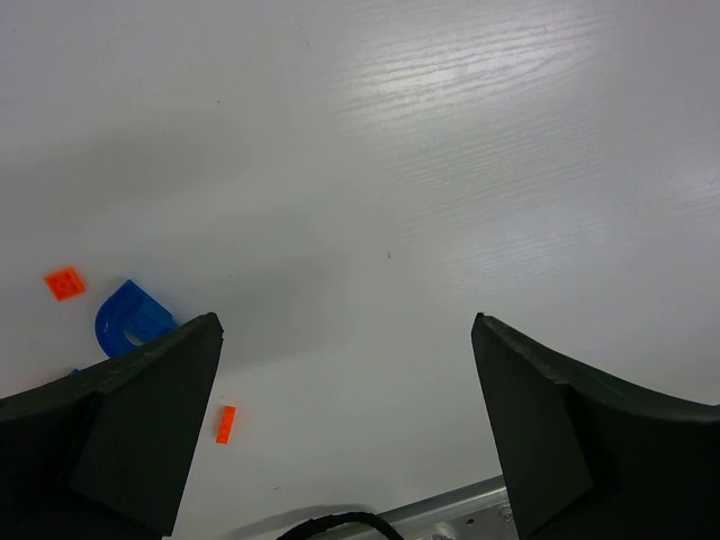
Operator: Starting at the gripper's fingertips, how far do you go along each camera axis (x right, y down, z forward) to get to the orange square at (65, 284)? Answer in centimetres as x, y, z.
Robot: (-16.7, -1.1, 10.5)
